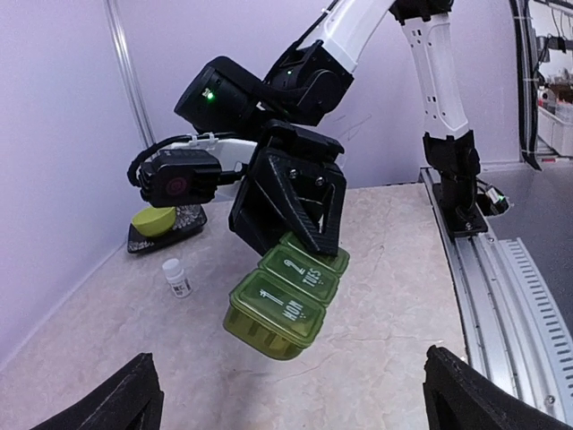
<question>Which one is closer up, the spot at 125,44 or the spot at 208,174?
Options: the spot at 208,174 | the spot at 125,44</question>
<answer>the spot at 208,174</answer>
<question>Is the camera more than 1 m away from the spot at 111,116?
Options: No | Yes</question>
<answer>No</answer>
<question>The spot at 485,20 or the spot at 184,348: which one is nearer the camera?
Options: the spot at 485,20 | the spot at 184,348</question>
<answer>the spot at 184,348</answer>
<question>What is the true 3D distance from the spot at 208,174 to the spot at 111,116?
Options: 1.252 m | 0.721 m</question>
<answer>0.721 m</answer>
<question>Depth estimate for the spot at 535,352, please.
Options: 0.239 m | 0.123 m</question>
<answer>0.239 m</answer>
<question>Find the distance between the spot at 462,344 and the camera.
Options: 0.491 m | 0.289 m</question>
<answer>0.289 m</answer>
